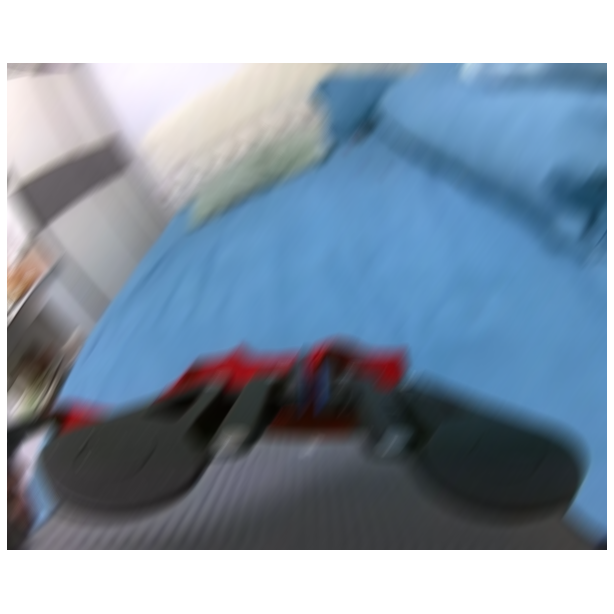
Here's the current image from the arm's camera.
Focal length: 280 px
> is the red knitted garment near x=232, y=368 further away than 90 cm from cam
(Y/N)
N
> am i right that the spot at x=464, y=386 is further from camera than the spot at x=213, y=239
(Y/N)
N
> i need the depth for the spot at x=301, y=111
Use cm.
Maybe 116.0 cm.
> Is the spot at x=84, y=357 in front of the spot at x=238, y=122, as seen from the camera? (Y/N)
Y
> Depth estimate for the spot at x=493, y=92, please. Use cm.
Depth: 28.8 cm.
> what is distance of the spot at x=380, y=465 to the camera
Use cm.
4.9 cm.
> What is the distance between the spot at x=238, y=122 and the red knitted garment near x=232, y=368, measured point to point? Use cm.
About 132.2 cm, straight-line.
